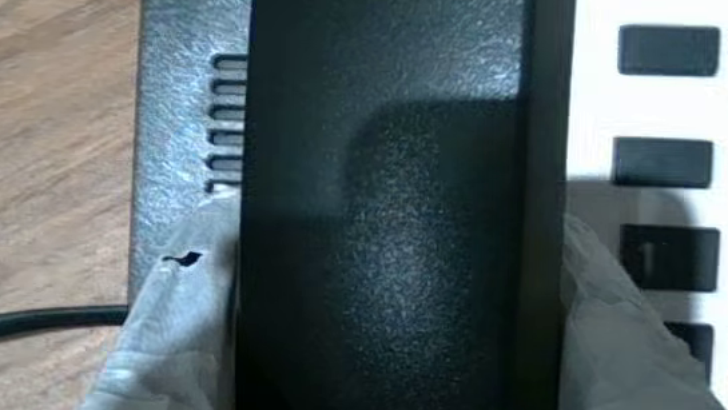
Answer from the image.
Depth check: which is nearer the camera, the surface at x=78, y=251 or the black handset near x=401, y=107?
the black handset near x=401, y=107
Find which of the surface at x=282, y=78 and the surface at x=695, y=206 lies farther from the camera.
the surface at x=695, y=206
What distance separates the surface at x=685, y=407 from the camera? Give it in inches. No need to be exact.
3 inches
Compute the depth of the surface at x=557, y=111 in camera coordinates. Give it in inches. No need to be exact.
4 inches
Pick the farther one: the surface at x=42, y=43 or the surface at x=438, y=215.
the surface at x=42, y=43
How much distance lies between the surface at x=42, y=43 and the surface at x=438, y=215, point to point? Give it in inches. No need to be exact.
5 inches
